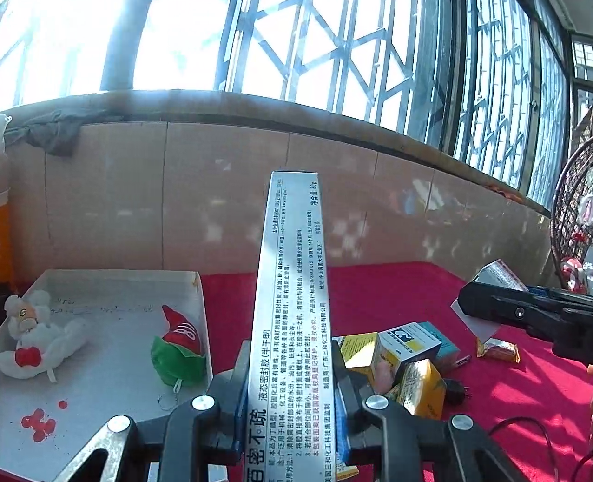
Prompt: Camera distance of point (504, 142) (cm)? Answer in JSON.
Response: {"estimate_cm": 116.4}

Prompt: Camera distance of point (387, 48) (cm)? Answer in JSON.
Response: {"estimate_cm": 72.0}

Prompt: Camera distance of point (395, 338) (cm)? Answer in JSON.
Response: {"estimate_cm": 29.0}

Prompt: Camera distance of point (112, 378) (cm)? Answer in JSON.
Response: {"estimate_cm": 22.0}

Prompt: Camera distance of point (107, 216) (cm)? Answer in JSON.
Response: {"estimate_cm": 36.5}

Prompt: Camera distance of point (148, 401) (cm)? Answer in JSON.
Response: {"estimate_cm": 20.9}

